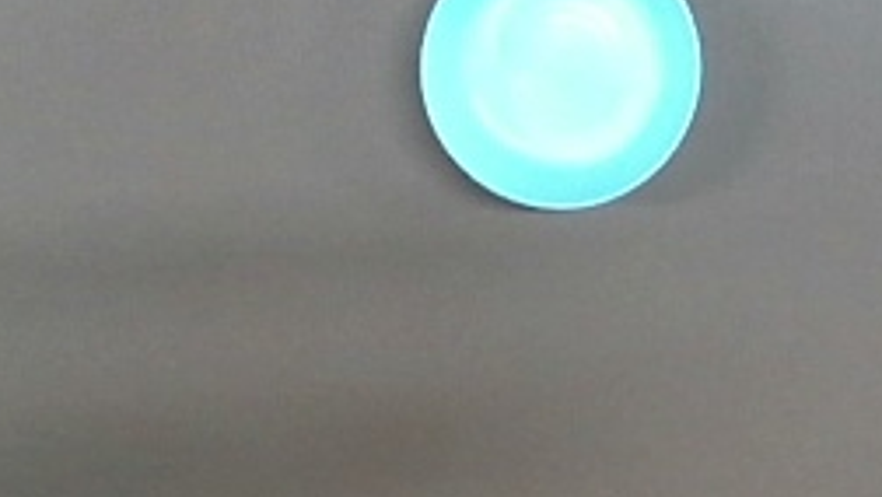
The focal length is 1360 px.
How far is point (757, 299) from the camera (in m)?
0.632
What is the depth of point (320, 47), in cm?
62.0
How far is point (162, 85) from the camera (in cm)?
62.6
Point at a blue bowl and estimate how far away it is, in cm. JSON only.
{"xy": [558, 43], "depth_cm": 61.0}
